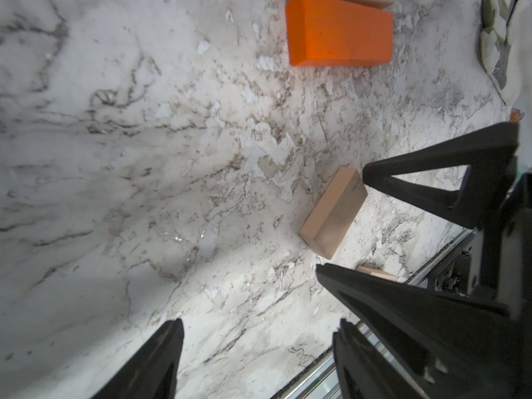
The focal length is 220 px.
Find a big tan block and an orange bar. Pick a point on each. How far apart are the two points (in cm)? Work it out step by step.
Big tan block: pixel (333, 213), depth ~ 14.6 cm
Orange bar: pixel (340, 32), depth ~ 12.8 cm
Gap across the image ~ 9.8 cm
Depth gap = 14.6 - 12.8 = 1.8 cm
Distance = sqrt(gap across the image**2 + depth gap**2) = sqrt(9.8**2 + 1.8**2) = 10.0 cm
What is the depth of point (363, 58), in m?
0.143
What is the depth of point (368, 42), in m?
0.143
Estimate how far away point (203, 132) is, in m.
0.108
